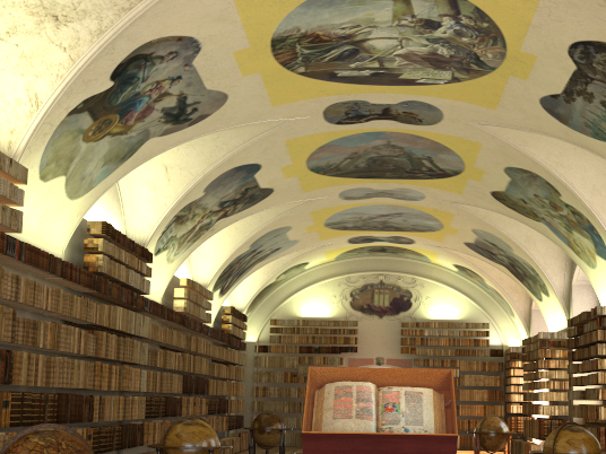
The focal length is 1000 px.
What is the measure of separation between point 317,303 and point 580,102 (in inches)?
937

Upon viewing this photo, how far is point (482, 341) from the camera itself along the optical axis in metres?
37.9

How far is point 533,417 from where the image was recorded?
3582cm

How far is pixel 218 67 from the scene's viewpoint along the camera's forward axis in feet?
53.8

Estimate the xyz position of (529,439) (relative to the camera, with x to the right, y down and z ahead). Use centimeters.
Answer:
(836, 786, 3626)

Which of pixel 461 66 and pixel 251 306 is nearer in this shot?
pixel 461 66

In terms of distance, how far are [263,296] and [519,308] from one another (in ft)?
32.6

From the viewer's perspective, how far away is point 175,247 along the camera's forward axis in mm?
24446

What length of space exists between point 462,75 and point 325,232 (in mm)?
16092

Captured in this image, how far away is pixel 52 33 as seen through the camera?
539 inches

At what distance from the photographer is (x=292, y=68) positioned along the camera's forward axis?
56.8 feet

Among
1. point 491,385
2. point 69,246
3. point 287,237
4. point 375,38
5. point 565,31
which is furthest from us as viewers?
point 491,385

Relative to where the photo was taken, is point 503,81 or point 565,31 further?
point 503,81

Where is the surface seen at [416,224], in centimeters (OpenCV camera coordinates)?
(366, -9, 3210)

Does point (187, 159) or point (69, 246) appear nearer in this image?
point (69, 246)

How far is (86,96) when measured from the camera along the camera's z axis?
585 inches

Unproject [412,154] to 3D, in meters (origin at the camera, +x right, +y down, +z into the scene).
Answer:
(2.56, -1.70, 23.41)

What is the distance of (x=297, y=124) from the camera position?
20629 mm

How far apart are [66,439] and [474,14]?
907 cm

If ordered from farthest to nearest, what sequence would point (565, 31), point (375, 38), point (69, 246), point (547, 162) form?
point (547, 162) → point (69, 246) → point (375, 38) → point (565, 31)

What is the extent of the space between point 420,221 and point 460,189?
5.85m

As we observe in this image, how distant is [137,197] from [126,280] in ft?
9.02

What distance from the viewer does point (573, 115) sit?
17.3m
